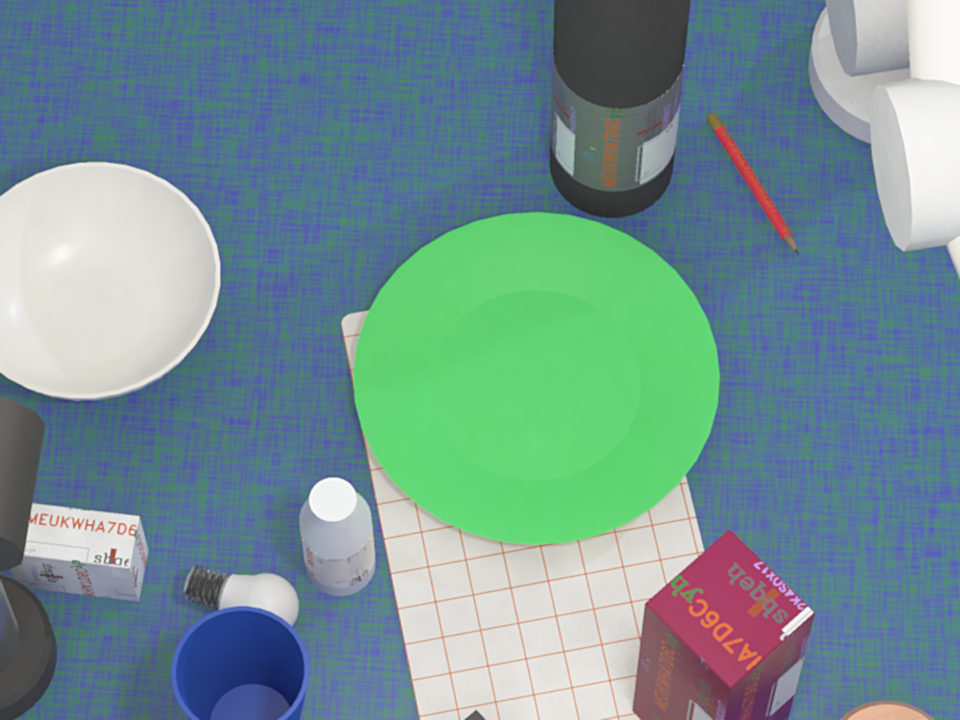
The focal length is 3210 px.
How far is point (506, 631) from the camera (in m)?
2.124
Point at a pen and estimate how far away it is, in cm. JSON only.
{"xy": [751, 180], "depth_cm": 225.9}
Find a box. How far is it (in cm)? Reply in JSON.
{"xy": [83, 553], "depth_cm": 208.4}
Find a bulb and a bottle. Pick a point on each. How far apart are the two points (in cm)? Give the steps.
Bulb: pixel (242, 592), depth: about 209.7 cm
Bottle: pixel (337, 538), depth: about 205.9 cm
Offset in the image plane: about 7.4 cm
Depth offset = 209.7 - 205.9 = 3.8 cm
Total distance = sqrt(offset in the image plane^2 + depth offset^2) = sqrt(7.4^2 + 3.8^2) = 8.3 cm
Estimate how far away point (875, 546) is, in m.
2.150
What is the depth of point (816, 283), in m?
2.234
